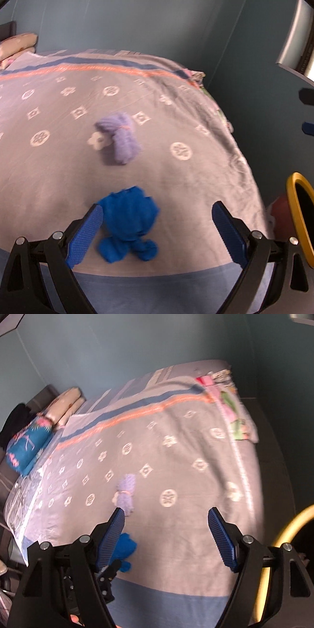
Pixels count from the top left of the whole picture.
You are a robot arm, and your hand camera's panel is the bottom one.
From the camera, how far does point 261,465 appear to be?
0.784 meters

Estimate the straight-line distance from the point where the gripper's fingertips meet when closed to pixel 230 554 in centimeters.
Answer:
7.0

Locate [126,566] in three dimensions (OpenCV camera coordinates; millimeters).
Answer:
(-72, 218, 285)

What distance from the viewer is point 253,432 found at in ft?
1.285

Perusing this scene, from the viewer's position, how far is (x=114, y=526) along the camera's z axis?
9.6 cm

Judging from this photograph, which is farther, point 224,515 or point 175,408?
point 175,408

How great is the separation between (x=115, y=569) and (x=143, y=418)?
0.564 metres

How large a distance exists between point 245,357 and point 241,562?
1579 mm

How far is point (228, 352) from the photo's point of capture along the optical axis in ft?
2.992

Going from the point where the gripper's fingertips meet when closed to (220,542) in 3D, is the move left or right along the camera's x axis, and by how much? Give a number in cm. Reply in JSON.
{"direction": "right", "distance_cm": 3.3}

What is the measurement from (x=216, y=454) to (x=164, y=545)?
0.813ft

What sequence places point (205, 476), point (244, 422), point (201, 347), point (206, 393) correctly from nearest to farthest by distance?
point (205, 476)
point (244, 422)
point (206, 393)
point (201, 347)

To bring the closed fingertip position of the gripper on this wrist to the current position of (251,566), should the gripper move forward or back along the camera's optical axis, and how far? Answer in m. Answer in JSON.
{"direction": "back", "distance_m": 0.079}

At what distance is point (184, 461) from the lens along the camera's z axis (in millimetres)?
403

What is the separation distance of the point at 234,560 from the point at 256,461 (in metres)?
0.381

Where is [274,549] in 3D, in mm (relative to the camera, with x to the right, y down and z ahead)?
(73, 51, 62)

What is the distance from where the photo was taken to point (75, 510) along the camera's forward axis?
48.3 centimetres

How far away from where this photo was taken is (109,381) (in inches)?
59.15

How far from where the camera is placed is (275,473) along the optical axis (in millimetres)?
707

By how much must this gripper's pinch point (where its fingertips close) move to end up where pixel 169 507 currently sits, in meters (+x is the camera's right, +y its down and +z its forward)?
(0.018, 0.051, 0.218)

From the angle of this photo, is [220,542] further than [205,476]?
No

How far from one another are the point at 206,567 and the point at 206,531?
0.249 ft

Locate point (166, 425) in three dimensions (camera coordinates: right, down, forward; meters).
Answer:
(0.032, -0.164, 0.514)

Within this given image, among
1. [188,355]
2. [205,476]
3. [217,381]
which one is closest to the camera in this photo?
[205,476]

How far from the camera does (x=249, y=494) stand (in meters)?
0.285

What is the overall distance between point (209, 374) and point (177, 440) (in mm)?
502
